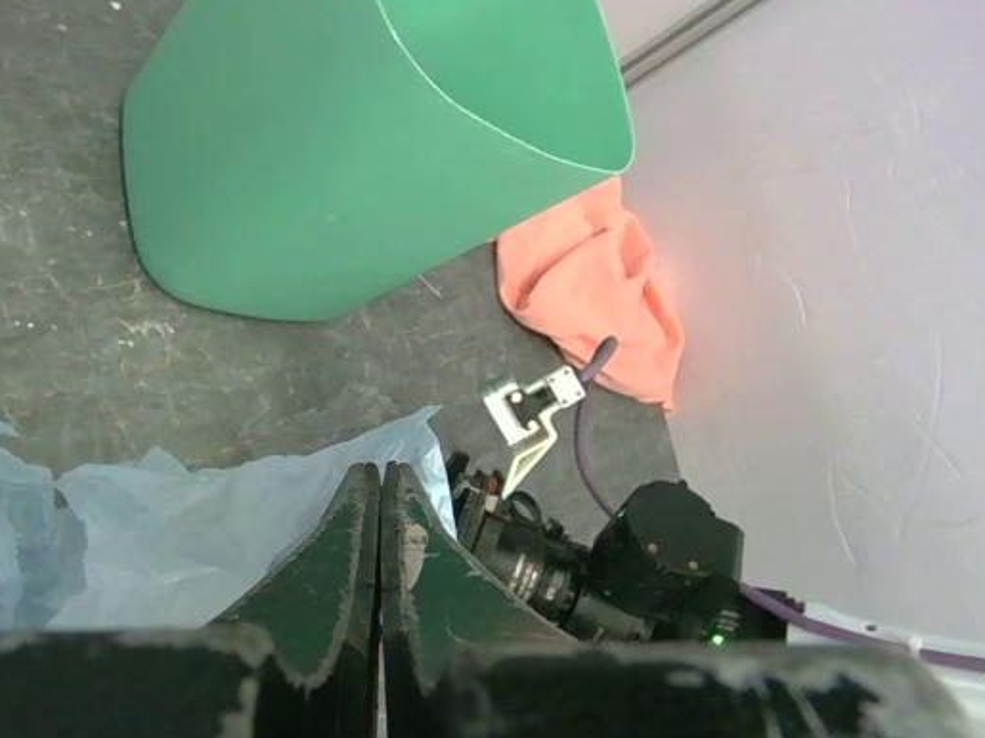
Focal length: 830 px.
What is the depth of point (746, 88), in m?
0.942
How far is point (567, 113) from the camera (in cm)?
50.9
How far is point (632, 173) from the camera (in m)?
1.040
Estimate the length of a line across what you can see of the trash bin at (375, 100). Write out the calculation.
True size ≈ 31.5 cm
Edge pixels: (123, 120), (628, 120)
Size in pixels = 628 − 123 = 505 px
